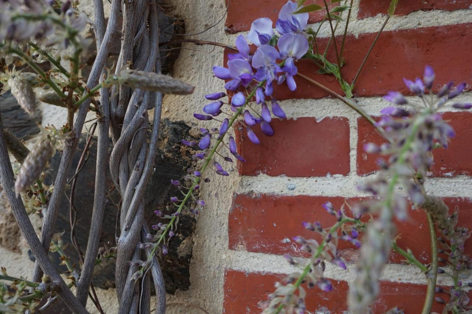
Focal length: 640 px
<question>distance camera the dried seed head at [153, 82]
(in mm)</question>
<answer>It's about 473 mm away.</answer>
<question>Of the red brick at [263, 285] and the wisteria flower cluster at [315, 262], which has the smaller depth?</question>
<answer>That would be the wisteria flower cluster.</answer>
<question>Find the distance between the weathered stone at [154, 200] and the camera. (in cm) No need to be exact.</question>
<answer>The camera is 67 cm from the weathered stone at [154, 200].</answer>
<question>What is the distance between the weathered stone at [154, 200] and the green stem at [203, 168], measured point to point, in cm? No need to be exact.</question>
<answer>Roughly 10 cm.</answer>
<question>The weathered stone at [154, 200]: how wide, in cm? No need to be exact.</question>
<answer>roughly 18 cm</answer>
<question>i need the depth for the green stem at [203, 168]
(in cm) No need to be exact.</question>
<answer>59 cm from the camera.</answer>
